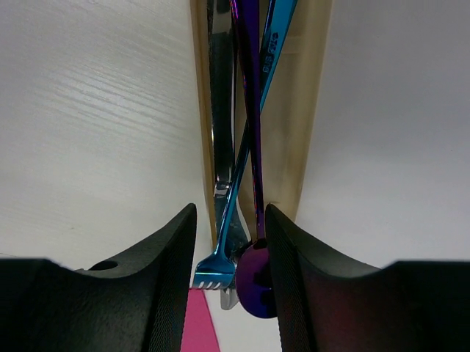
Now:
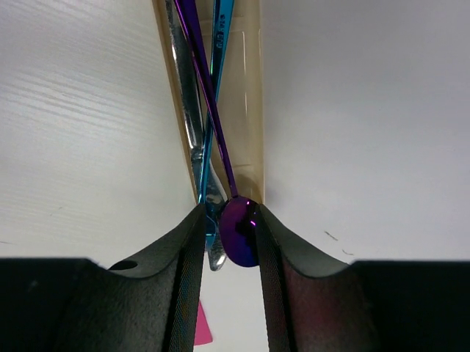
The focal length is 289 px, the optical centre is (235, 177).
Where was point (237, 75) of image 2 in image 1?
[284, 104]
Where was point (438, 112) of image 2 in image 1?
out of view
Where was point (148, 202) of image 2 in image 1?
hidden
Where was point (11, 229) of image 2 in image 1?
[21, 243]
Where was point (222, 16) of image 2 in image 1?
[274, 33]
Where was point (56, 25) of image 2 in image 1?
[73, 34]
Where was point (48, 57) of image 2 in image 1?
[63, 70]
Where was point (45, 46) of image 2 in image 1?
[60, 58]
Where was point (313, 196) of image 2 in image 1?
[355, 241]
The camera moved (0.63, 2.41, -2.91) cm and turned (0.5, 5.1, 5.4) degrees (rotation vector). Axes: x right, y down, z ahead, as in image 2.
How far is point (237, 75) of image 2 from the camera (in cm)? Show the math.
In image 1: (284, 104)
Lens distortion: small
Corrected for the turn = (284, 104) rotated by (-0.5, -5.1, -5.4) degrees = (251, 104)
Disparity in y = 104 − 75 = 29 px
Pixels from centre = 104 − 177 = -73 px
Depth = (focal length × move down − pixels from centre × move ahead) / disparity = (289 × 2.41 − (-73) × (-2.91)) / 29 = (696.49 − 212.43) / 29 = 484.06 / 29 = 16.7 cm
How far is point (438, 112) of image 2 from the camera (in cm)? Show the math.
In image 1: out of view, so can't triangulate
Depth by eye ≈ 20.6 cm
